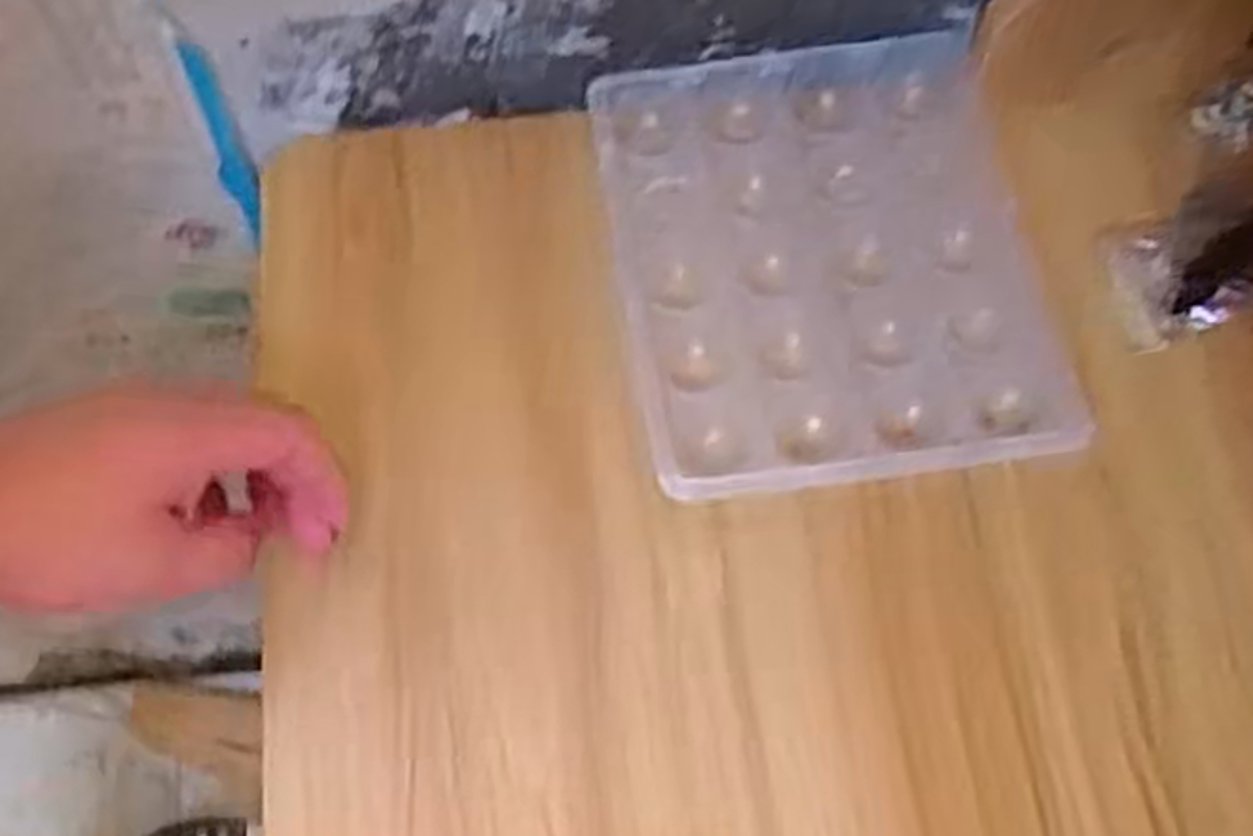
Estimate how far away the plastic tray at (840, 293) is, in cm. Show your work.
Edges: (621, 306), (1024, 245)
Physical size: about 17.2 cm
Size in pixels = sqrt((1024 - 621)^2 + (306 - 245)^2) = 408 px
Focal length: about 1350 px
Distance = focal length * physical size / size in pixels = 1350 * 17.2 / 408 = 56.9 cm
